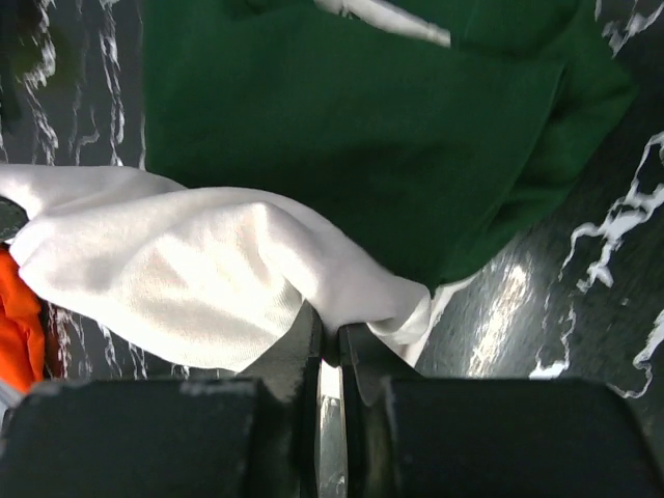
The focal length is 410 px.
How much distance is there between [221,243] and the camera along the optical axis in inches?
5.56

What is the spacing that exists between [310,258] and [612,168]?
0.161 metres

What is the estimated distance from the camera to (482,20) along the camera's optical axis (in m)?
0.197

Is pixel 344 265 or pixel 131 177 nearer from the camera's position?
pixel 344 265

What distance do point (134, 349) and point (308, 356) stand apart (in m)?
0.407

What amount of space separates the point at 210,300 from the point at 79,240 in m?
0.057

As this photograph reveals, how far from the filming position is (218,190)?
157mm

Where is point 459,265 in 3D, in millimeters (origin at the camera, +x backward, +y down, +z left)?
(-226, 6, -69)

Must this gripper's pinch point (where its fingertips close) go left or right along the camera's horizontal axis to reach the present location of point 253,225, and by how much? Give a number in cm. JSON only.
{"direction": "left", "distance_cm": 2.7}

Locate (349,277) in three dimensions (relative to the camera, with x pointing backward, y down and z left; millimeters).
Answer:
(-128, 8, -4)

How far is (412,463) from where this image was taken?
0.099 ft

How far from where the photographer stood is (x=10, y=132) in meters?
0.429

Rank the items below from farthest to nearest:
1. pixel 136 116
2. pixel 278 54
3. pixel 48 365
pixel 48 365, pixel 136 116, pixel 278 54

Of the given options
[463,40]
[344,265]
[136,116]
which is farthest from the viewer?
[136,116]

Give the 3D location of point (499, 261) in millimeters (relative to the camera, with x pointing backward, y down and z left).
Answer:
(-230, 5, -93)

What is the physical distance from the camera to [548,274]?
22.0 centimetres

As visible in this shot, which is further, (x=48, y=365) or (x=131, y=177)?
(x=48, y=365)

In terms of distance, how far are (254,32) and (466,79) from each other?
0.126 metres

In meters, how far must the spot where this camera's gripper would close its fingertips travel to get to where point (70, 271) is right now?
0.100

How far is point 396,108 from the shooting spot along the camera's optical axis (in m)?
0.221

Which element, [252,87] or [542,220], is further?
[252,87]

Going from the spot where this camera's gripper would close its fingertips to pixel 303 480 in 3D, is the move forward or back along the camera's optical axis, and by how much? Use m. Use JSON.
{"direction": "back", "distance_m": 0.087}

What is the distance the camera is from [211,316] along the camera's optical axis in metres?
0.150

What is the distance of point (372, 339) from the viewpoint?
0.333 feet

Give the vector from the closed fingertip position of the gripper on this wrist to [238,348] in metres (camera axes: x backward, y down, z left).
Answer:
(-0.005, 0.017, 0.036)

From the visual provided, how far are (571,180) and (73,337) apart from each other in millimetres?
542

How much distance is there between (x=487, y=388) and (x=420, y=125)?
0.669 feet
